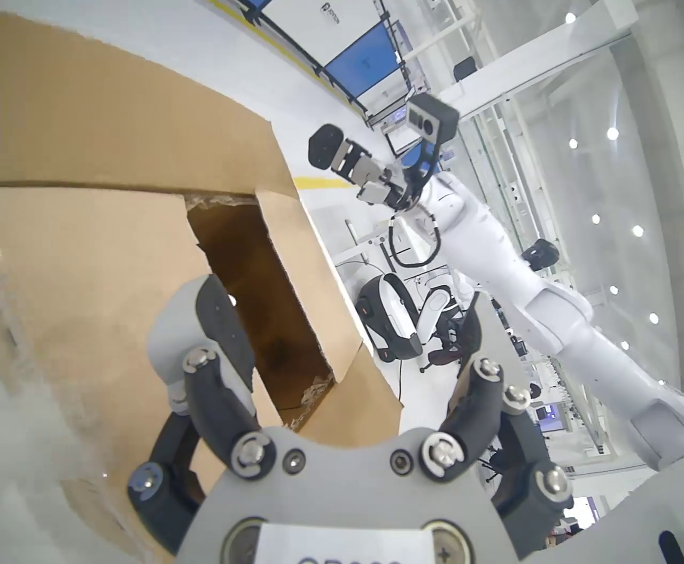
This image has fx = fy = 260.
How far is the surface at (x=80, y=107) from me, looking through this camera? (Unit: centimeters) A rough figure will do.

15 cm

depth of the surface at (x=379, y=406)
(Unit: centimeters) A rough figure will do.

35 cm

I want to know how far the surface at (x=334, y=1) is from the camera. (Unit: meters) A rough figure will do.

2.27 m

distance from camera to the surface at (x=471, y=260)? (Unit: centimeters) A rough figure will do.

48 cm

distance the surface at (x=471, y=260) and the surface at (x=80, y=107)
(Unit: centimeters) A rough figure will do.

53 cm

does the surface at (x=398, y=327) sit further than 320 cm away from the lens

no

